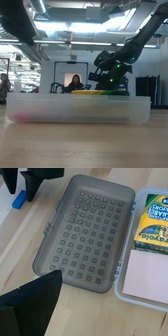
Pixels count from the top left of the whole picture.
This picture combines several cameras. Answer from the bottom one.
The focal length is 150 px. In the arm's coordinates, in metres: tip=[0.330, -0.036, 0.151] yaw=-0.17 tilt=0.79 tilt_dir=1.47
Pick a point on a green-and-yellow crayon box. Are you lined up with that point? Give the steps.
Green-and-yellow crayon box: pixel (162, 223)
Where the gripper would land if lowered vertically: (115, 305)
Gap right in the image ≈ 0.084 m
Gap up in the image ≈ 0.121 m
Image right, in the arm's axes = (cos(yaw), sin(yaw)) = (cos(-0.17), sin(-0.17)) = (0.986, -0.169)
Image up, in the arm's axes = (-sin(yaw), cos(yaw)) = (0.169, 0.986)
Move = gap right × image right + gap up × image up = 0.084 × (0.986, -0.169) + 0.121 × (0.169, 0.986) = (0.103, 0.105) m
New position = tip + move = (0.330, -0.036) + (0.103, 0.105) = (0.433, 0.069) m
Distance to move = √(0.103² + 0.105²) = 0.147 m
Lined up (within 0.02 m)? 0.147 ≥ 0.02, so no
